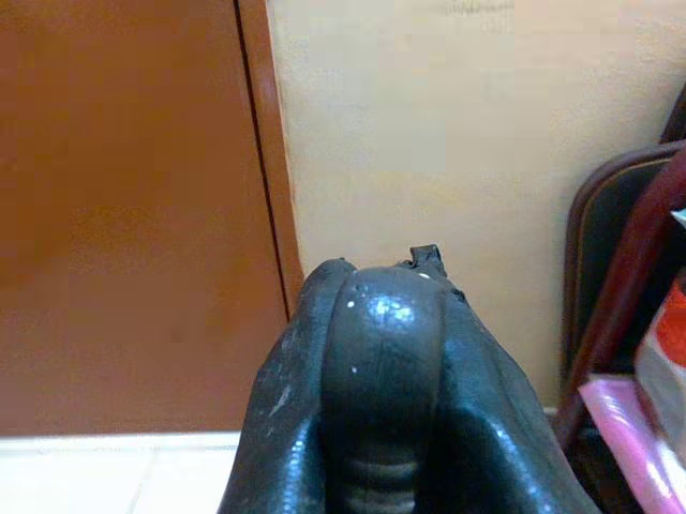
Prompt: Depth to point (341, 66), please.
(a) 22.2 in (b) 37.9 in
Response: a

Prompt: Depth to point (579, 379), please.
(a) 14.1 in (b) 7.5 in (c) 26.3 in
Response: c

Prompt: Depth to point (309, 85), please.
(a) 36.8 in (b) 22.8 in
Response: b

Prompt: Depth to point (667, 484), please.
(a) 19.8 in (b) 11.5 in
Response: a

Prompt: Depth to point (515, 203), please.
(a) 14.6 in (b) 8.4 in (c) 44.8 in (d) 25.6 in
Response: d

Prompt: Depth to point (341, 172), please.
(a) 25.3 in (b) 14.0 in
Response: a

